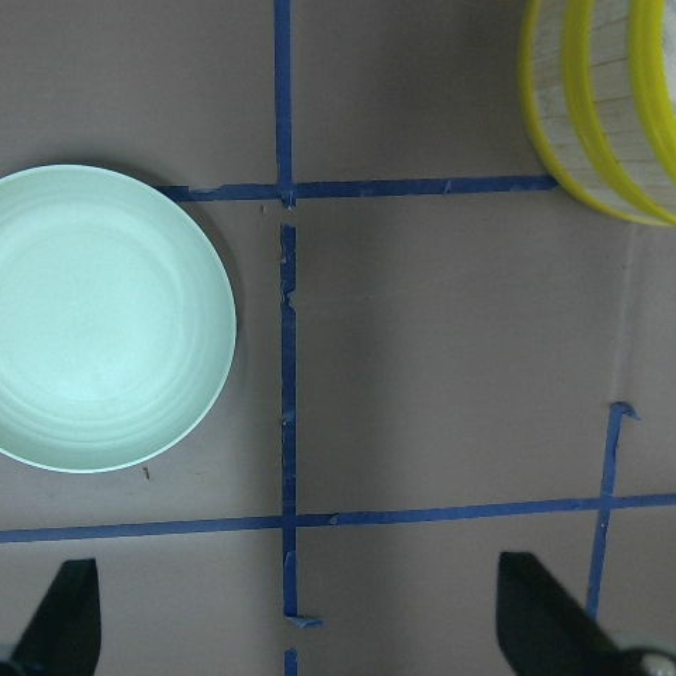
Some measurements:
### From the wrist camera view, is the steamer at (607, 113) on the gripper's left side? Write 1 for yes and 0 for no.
0

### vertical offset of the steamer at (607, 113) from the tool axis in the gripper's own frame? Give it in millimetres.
up: 154 millimetres

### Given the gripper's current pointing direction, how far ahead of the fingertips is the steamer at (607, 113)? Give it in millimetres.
196 millimetres

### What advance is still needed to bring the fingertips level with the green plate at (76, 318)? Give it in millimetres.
278 millimetres

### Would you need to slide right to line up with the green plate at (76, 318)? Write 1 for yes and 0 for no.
0

